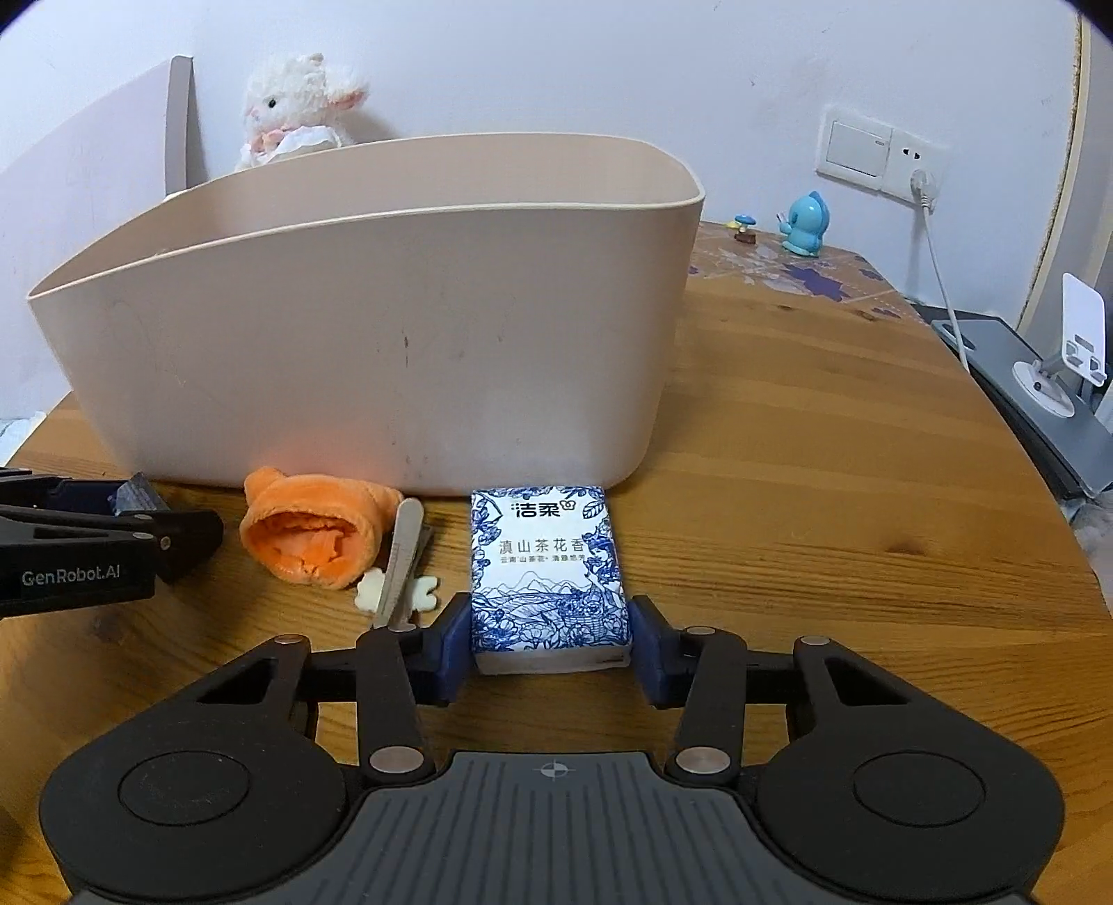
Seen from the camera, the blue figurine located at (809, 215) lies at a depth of 17.4 in.
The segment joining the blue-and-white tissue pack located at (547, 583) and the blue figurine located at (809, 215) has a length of 20.1 in.
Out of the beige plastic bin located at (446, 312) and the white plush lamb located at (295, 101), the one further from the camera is the white plush lamb.
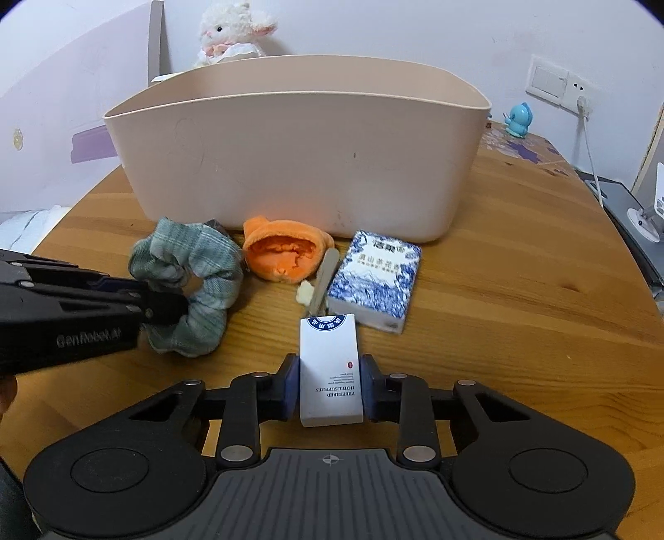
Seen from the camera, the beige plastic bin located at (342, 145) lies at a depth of 6.6 in.
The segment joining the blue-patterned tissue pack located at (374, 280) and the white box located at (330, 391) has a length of 3.1 in.
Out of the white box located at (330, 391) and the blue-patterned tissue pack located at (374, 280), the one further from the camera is the blue-patterned tissue pack.
